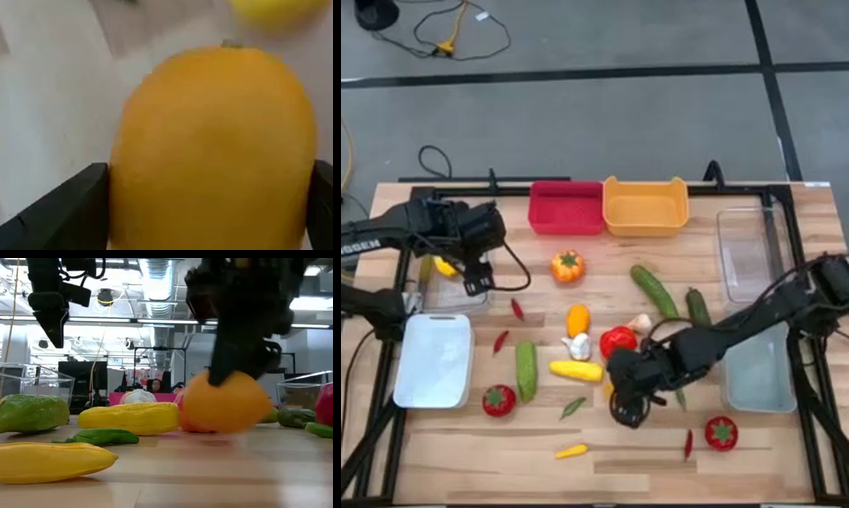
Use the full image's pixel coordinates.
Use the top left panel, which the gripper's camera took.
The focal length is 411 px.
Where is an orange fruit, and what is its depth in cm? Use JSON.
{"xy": [214, 179], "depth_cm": 9.0}
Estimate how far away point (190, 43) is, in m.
0.16
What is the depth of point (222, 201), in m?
0.09
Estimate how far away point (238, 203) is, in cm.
9.0
